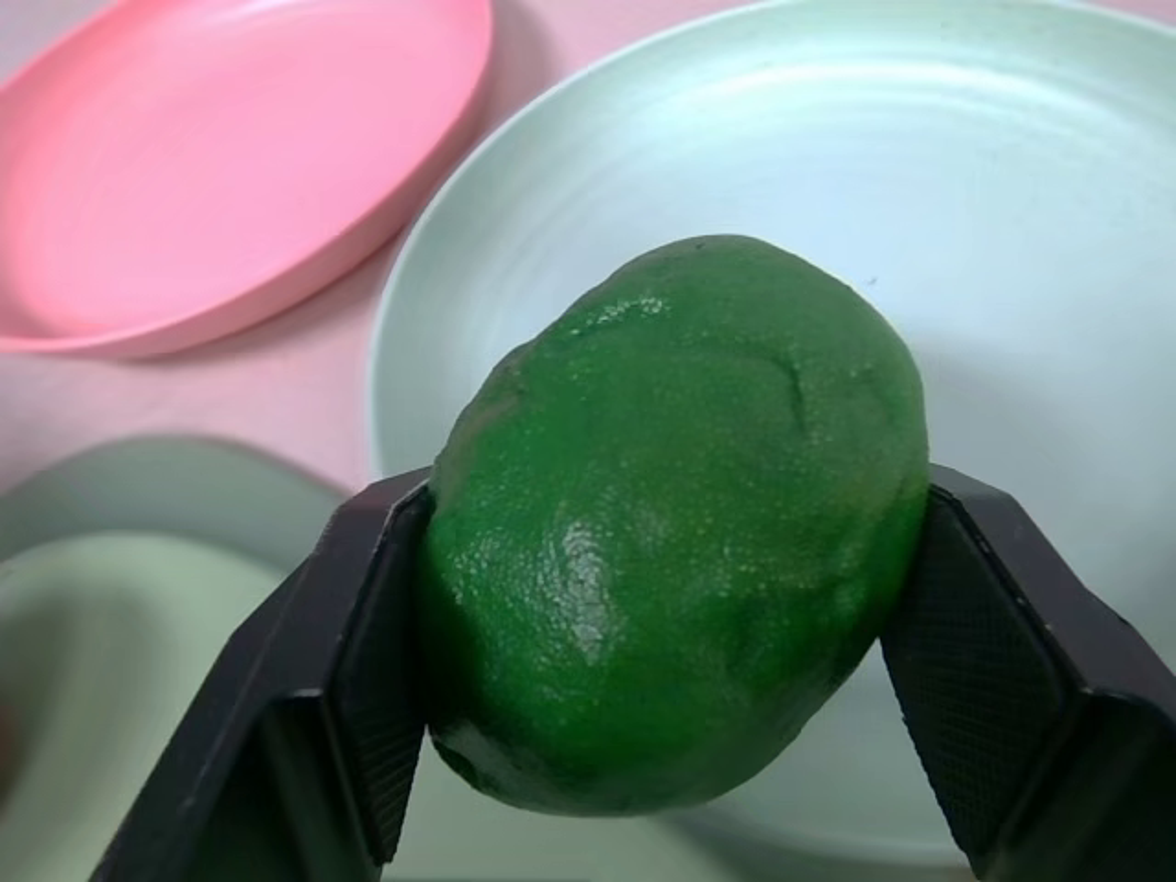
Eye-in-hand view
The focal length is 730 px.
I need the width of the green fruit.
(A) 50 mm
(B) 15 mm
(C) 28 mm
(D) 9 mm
(A) 50 mm
